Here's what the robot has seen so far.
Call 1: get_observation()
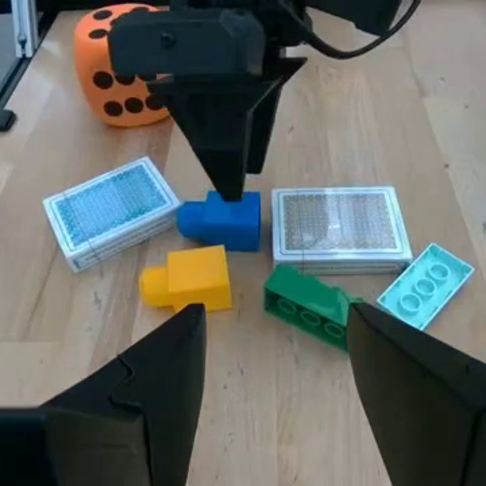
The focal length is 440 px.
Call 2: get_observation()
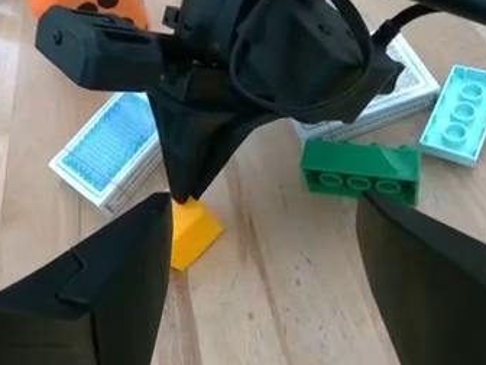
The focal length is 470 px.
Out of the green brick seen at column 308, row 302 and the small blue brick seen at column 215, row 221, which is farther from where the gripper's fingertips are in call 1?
the small blue brick
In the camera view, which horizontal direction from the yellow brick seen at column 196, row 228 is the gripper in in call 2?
right
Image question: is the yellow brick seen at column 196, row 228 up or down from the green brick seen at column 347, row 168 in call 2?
down
